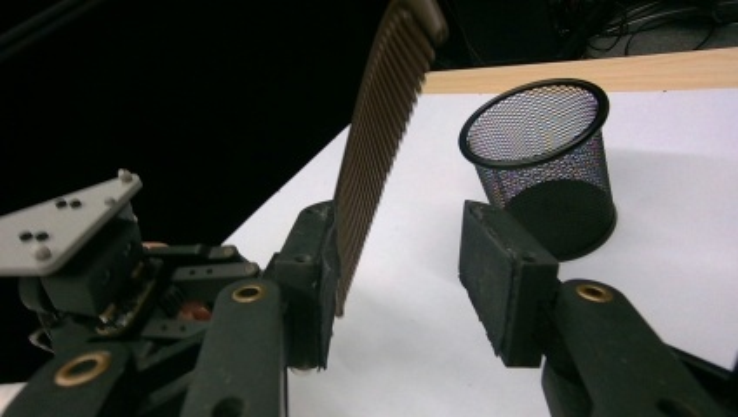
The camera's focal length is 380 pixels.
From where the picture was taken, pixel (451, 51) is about 153.7 cm away.
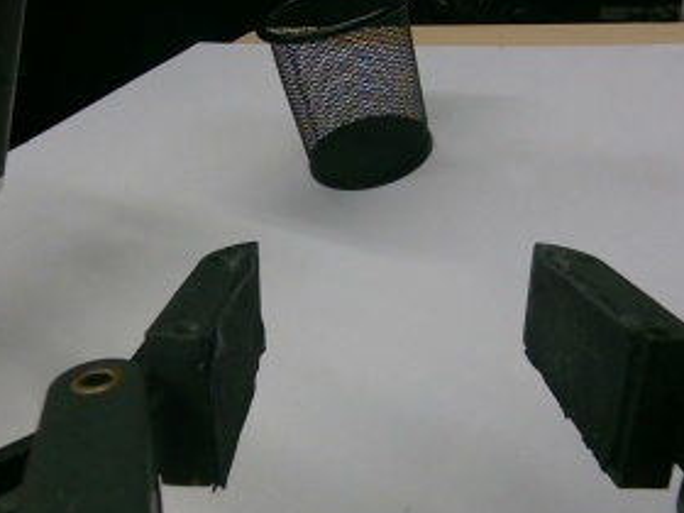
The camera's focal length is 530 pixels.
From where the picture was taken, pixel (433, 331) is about 22.8 cm away.
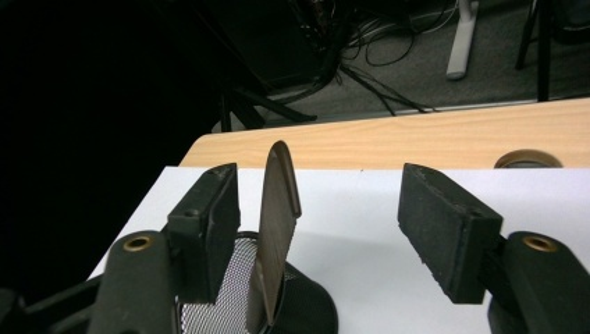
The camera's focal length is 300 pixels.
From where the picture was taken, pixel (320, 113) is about 154.4 cm away.
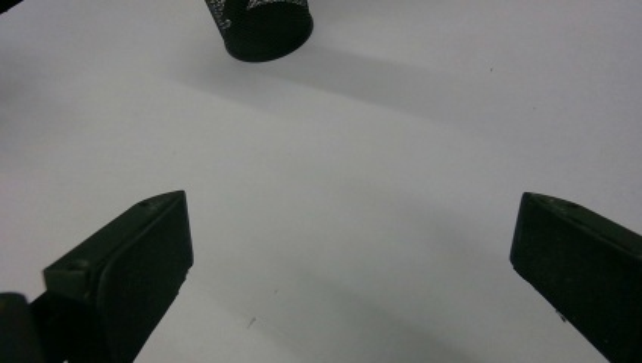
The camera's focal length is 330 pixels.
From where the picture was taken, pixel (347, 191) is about 19.8 cm away.
